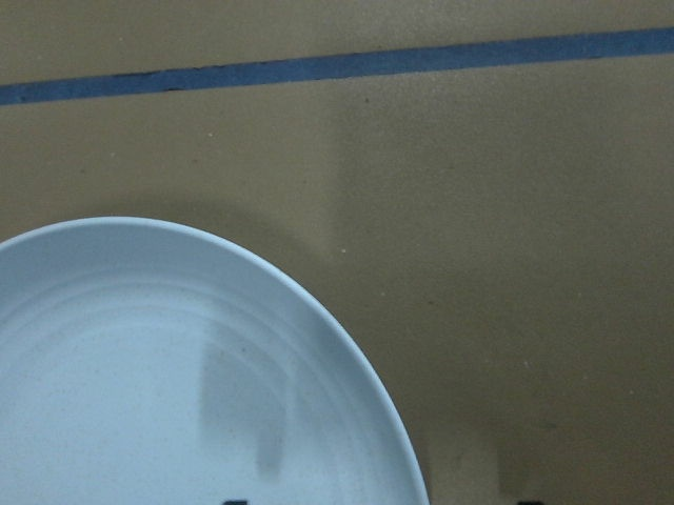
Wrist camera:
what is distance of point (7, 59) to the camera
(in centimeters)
22.3 cm
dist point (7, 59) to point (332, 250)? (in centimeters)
17.7 cm
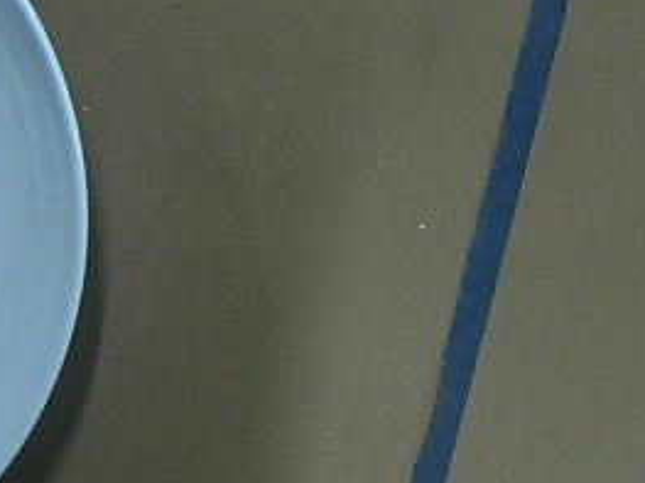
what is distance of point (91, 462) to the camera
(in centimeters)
34.6 cm
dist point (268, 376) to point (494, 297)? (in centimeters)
6.9 cm
